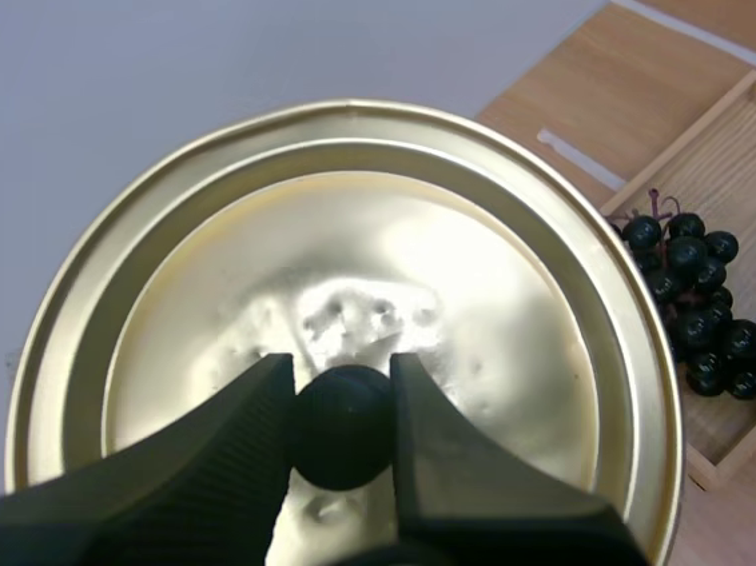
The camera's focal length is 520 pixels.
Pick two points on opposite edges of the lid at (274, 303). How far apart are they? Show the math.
Real span ≈ 16.2 cm
Endpoints: (55, 279), (666, 348)
Apparent span = sqrt((666 - 55)^2 + (348 - 279)^2) = 615 px
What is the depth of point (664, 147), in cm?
40.1
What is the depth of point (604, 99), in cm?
43.5
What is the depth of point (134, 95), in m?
0.25
